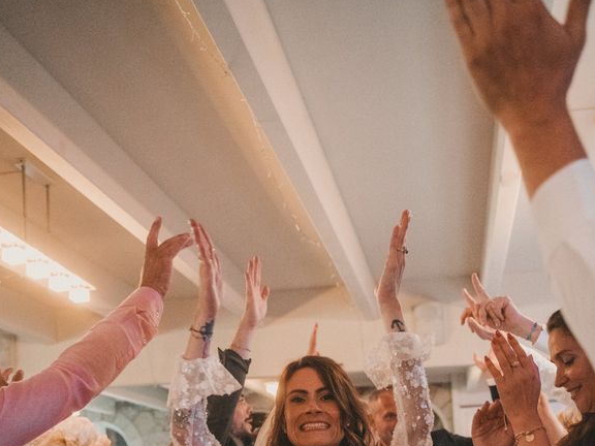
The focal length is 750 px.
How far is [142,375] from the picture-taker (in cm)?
694

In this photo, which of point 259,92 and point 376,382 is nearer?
point 376,382

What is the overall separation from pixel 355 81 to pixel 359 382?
5.96 metres

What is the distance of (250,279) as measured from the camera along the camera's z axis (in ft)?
7.39

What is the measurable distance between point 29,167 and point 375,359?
2.56 m

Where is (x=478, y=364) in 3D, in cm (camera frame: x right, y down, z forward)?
(55, 43, 228)

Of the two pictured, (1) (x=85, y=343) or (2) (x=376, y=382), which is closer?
(1) (x=85, y=343)

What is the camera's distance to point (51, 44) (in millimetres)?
2821

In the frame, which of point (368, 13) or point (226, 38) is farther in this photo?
point (368, 13)

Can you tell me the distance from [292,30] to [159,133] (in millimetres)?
1082

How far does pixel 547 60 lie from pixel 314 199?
3114mm

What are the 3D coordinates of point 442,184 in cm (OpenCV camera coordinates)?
(85, -23, 436)

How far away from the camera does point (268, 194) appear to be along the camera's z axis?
173 inches

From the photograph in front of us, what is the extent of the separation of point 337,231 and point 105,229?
5.71ft

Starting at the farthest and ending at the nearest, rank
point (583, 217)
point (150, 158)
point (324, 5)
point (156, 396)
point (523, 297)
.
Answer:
point (156, 396) > point (523, 297) > point (150, 158) > point (324, 5) > point (583, 217)

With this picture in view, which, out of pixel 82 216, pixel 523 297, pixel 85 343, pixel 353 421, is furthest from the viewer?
pixel 523 297

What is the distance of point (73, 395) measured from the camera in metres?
1.17

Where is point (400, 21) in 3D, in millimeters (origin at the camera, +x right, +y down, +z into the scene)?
(375, -737, 2731)

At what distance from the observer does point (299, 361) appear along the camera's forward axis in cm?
214

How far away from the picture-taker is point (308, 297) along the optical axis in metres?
6.81

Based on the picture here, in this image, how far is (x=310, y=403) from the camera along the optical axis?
2.02 meters

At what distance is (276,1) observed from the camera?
257 cm

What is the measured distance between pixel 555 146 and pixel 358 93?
2.75 metres
